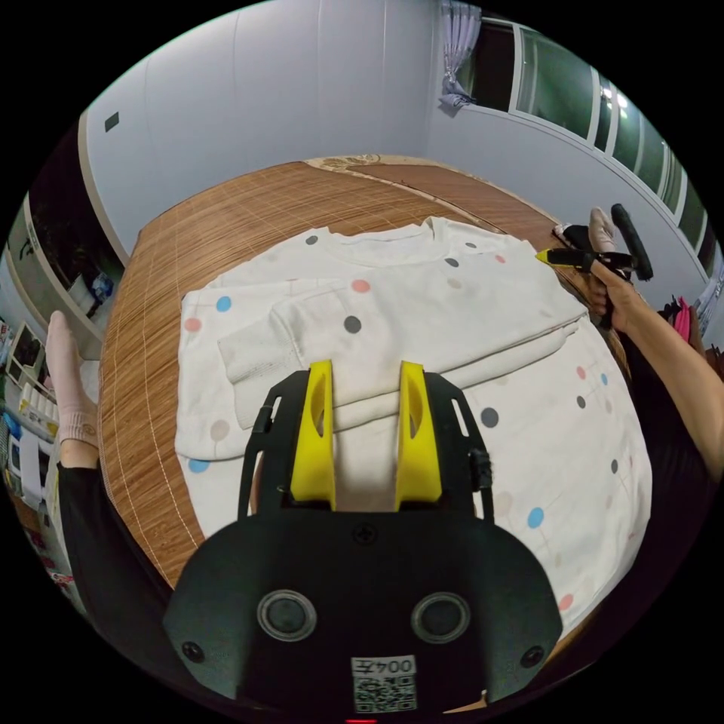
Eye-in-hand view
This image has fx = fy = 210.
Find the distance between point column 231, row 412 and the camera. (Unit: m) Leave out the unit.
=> 0.186
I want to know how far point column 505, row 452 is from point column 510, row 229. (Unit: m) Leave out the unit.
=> 0.681
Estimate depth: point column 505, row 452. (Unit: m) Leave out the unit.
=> 0.187
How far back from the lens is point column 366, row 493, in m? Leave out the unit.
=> 0.169
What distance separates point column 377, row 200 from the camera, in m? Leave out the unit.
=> 0.498
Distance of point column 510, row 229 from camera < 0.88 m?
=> yes
